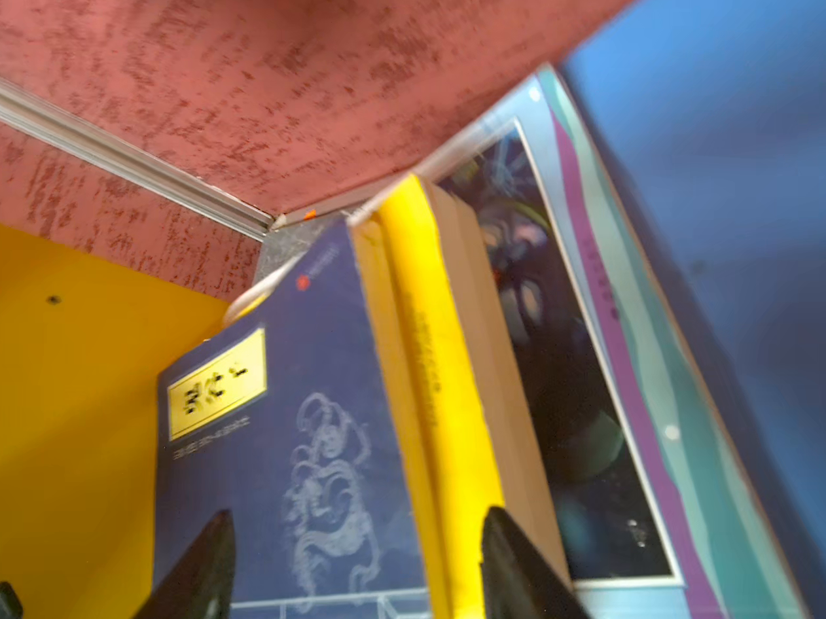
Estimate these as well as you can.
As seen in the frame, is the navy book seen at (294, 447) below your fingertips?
no

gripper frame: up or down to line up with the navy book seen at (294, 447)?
down

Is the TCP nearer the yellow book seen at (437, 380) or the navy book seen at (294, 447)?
the yellow book

